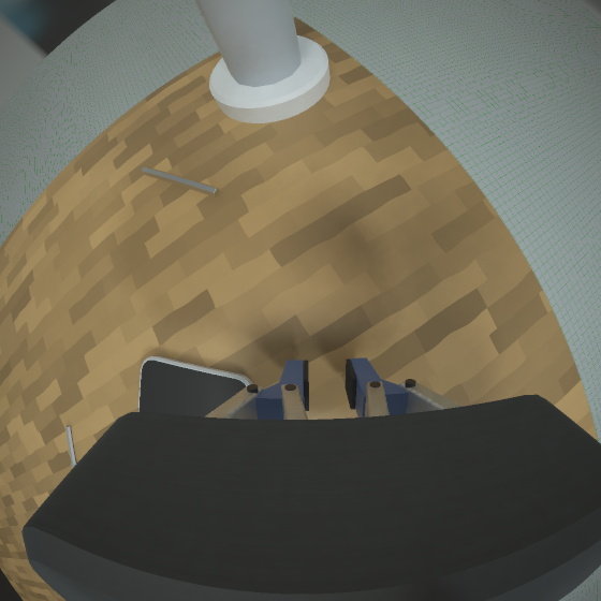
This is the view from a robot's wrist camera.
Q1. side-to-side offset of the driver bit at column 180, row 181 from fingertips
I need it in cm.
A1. Should be 9.5 centimetres left.

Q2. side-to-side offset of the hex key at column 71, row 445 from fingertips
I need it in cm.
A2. Should be 20.1 centimetres left.

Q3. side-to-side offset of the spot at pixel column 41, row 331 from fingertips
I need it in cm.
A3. Should be 24.3 centimetres left.

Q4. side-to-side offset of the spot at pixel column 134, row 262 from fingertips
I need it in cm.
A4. Should be 12.9 centimetres left.

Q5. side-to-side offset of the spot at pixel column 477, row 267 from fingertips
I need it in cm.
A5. Should be 8.9 centimetres right.

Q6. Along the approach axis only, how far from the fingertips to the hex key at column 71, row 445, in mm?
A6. The hex key at column 71, row 445 is 7 millimetres ahead.

